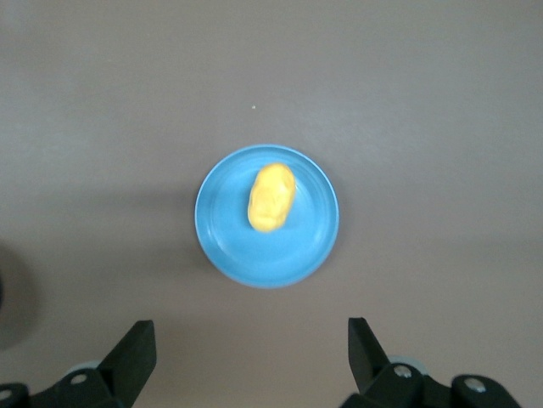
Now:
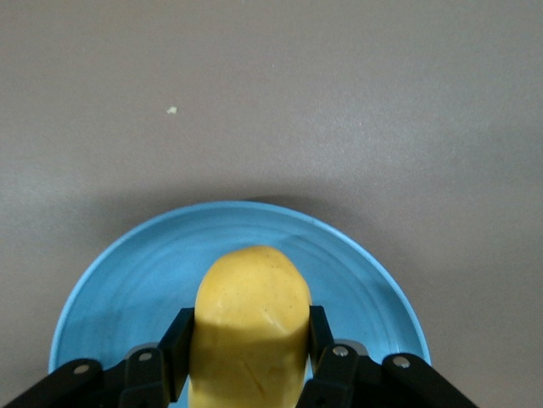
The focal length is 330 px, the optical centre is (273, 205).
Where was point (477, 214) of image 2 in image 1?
[365, 165]
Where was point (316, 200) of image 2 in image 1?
[305, 151]
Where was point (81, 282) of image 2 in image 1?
[213, 168]
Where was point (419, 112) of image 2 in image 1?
[349, 122]
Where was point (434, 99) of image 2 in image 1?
[355, 118]
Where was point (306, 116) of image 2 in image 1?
[306, 117]
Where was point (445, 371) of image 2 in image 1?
[346, 225]
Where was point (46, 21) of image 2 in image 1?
[207, 63]
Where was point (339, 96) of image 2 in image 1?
[320, 111]
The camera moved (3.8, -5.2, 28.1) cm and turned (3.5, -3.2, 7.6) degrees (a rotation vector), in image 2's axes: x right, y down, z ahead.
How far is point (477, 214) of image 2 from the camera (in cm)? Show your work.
In image 1: (365, 165)
Lens distortion: small
Without the rotation = (365, 165) rotated by (-3.5, 3.2, -7.6) degrees = (380, 172)
Disparity in x = 380 - 477 = -97 px
Pixels from centre = 380 - 273 = 107 px
Depth = (focal length * move right - pixels from centre * move ahead) / disparity = (330 * 3.8 - 107 * 28.1) / (-97) = (1254 - 3006.7) / (-97) = -1752.7 / (-97) = 18.1 cm
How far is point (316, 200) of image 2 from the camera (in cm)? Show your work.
In image 1: (305, 151)
Lens distortion: small
Without the rotation = (305, 151) rotated by (-3.5, 3.2, -7.6) degrees = (317, 166)
Disparity in y = 166 - 200 = -34 px
Pixels from centre = 166 - 205 = -39 px
Depth = (focal length * move down - pixels from centre * move ahead) / disparity = (330 * (-5.2) - (-39) * 28.1) / (-34) = (-1716 - (-1095.9)) / (-34) = -620.1 / (-34) = 18.2 cm
